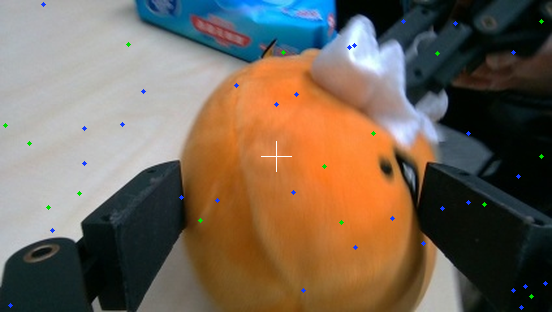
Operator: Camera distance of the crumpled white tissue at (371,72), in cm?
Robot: about 9.3 cm
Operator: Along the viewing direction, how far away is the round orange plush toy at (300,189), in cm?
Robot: about 8.4 cm
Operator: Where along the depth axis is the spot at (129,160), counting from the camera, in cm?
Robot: about 17.6 cm
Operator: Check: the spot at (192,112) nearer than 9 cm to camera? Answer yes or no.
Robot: no
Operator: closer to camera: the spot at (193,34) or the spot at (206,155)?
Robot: the spot at (206,155)
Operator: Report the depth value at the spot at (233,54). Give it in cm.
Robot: about 29.1 cm
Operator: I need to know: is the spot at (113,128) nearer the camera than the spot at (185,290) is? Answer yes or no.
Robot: no
